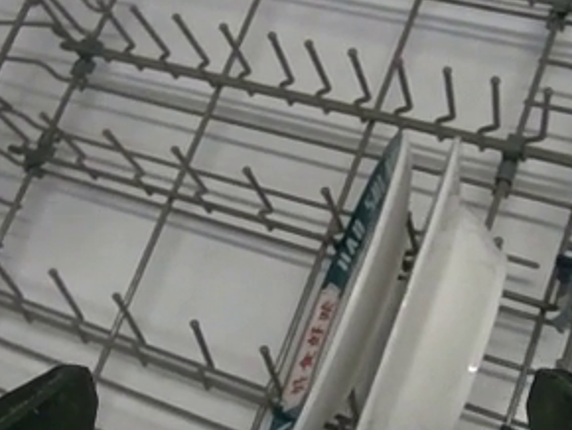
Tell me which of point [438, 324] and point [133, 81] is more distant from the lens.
point [133, 81]
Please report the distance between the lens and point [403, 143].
13.3in
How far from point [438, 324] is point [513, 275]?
7.2in
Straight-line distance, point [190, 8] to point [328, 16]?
4.1in
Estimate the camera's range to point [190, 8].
22.6in
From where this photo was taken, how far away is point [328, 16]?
21.5in
